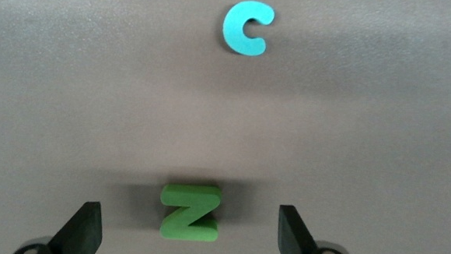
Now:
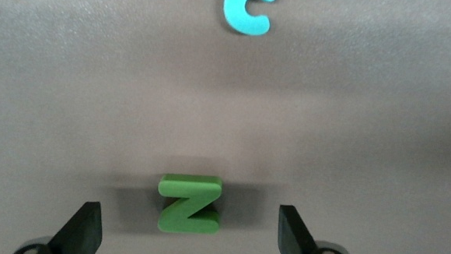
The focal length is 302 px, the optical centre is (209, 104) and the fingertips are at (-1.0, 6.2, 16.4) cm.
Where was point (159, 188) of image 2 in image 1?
[161, 197]
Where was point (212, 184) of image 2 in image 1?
[212, 194]
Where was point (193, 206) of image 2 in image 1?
[193, 214]
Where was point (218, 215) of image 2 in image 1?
[217, 222]
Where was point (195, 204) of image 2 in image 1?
[195, 212]
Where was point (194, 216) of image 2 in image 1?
[194, 224]
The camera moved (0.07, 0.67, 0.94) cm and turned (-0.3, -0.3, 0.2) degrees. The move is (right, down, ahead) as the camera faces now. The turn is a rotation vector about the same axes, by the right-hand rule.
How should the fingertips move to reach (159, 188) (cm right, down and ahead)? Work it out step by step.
Same point in image 1: (161, 197)
Lens distortion: small
Corrected for the turn = (161, 197) rotated by (0.3, 0.3, -0.2) degrees = (163, 195)
Parallax in y = 195 − 188 = 7 px, too small to triangulate
Estimated depth ≈ 15.0 cm
Right of the camera = (x − centre x) × depth ÷ focal length = (159 − 209) × 15.0 ÷ 302 = -2.5 cm
Down from the camera = (y − centre y) × depth ÷ focal length = (188 − 104) × 15.0 ÷ 302 = 4.2 cm
From the fingertips = (right, down, depth) − fingertips = (-2.5, 4.2, 15.0) − (-1.0, 6.2, 16.4) = (-1.5, -2.0, -1.4) cm
Is that point where the fingertips would close? no
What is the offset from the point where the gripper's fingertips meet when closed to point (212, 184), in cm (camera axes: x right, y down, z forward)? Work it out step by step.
Same point in image 1: (212, 194)
Lens distortion: small
Corrected for the turn = (212, 194) rotated by (0.3, 0.3, -0.2) degrees = (214, 192)
Parallax in y = 192 − 184 = 8 px, too small to triangulate
Estimated depth ≈ 15.0 cm
Right of the camera = (x − centre x) × depth ÷ focal length = (212 − 209) × 15.0 ÷ 302 = 0.1 cm
Down from the camera = (y − centre y) × depth ÷ focal length = (184 − 104) × 15.0 ÷ 302 = 4.0 cm
From the fingertips = (right, down, depth) − fingertips = (0.1, 4.0, 15.0) − (-1.0, 6.2, 16.4) = (1.1, -2.2, -1.4) cm
Is that point where the fingertips would close? no
